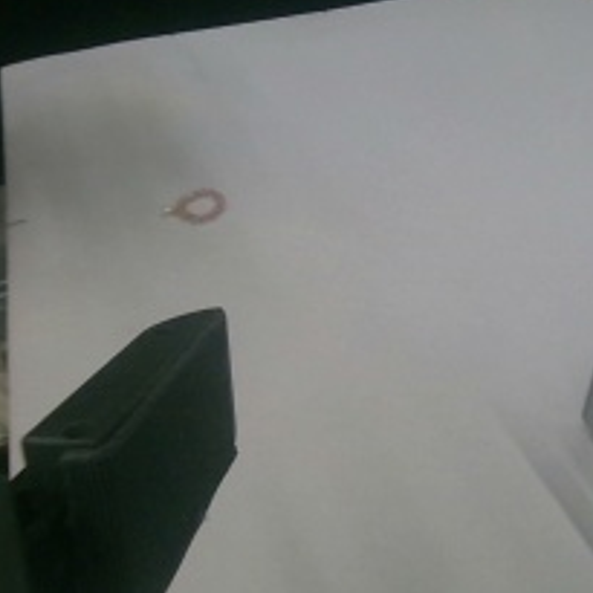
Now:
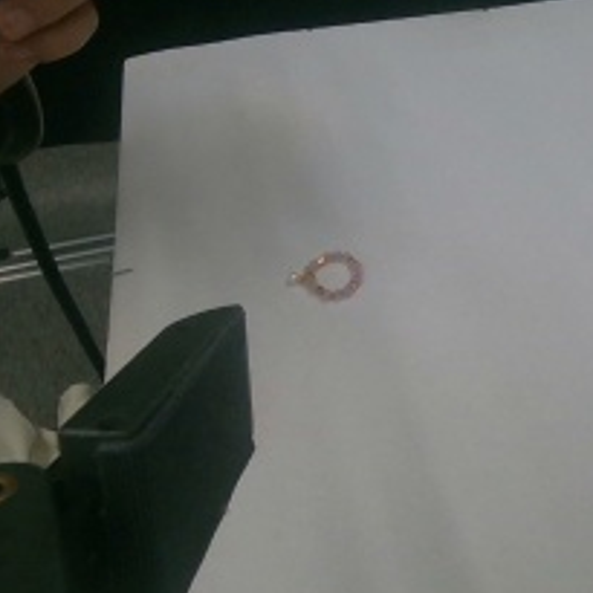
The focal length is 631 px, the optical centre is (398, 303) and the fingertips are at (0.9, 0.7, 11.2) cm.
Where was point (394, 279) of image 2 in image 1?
[252, 204]
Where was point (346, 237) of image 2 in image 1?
[210, 177]
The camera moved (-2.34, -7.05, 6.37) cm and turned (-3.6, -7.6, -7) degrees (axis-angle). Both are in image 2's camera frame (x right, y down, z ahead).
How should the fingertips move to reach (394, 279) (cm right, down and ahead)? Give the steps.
Same point in image 1: (252, 204)
Lens distortion: small
Without the rotation = (252, 204) rotated by (3.6, 7.6, 7) degrees = (352, 153)
Shift in y = 153 - 279 = -126 px
Pixels from centre = 153 - 303 = -150 px
Depth = (focal length * move down - pixels from centre * move ahead) / shift = (631 * (-7.05) - (-150) * 6.37) / (-126) = (-4448.55 - (-955.5)) / (-126) = -3493.05 / (-126) = 27.7 cm
Right of the camera = (x - centre x) * depth / focal length = (394 - 398) * 27.7 / 631 = -0.2 cm
Down from the camera = (y - centre y) * depth / focal length = (279 - 303) * 27.7 / 631 = -1.1 cm
Offset = (right, down, depth) - fingertips = (-0.2, -1.1, 27.7) - (0.9, 0.7, 11.2) = (-1.1, -1.8, 16.5) cm
Between the fingers? no
